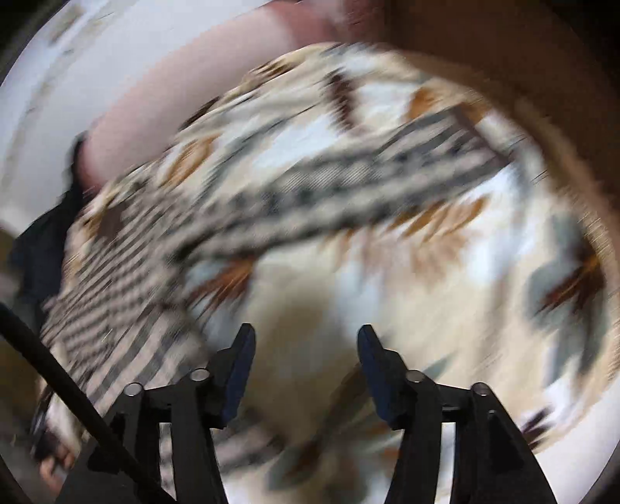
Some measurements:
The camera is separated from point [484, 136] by 0.200 metres.
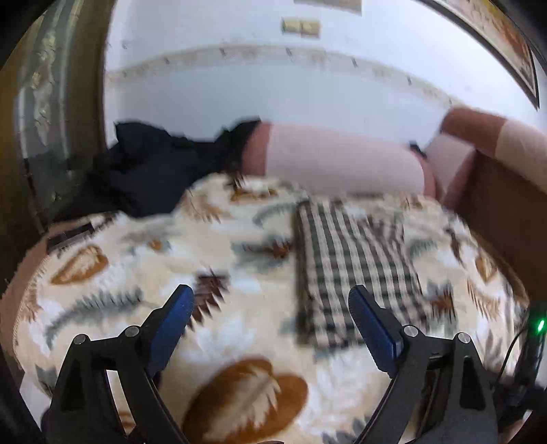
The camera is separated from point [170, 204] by 0.490 metres.
